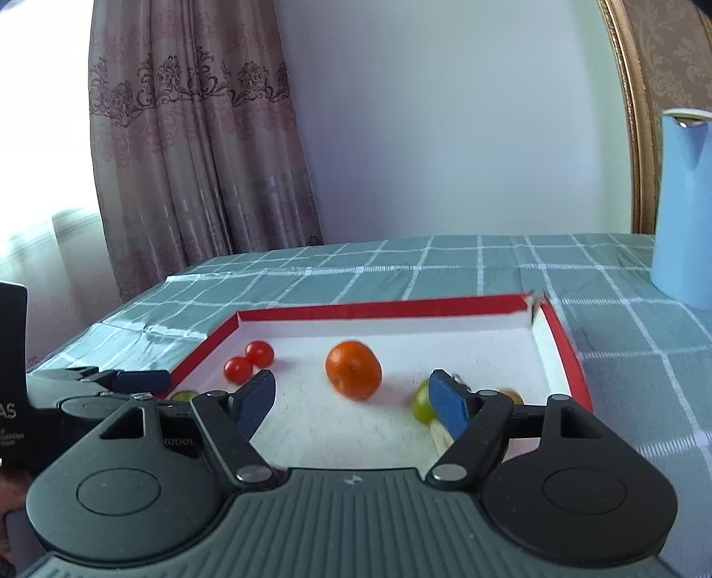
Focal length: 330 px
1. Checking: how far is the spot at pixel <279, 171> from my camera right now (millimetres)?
Depth: 1258 mm.
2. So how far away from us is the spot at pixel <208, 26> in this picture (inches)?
It's about 31.9 in away.
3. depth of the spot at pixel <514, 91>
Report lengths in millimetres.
It's roughly 781 mm from the lens.
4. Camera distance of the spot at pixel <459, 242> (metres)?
Its depth is about 0.565 m.
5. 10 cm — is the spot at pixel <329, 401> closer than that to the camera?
no
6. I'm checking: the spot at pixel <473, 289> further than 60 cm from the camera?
no
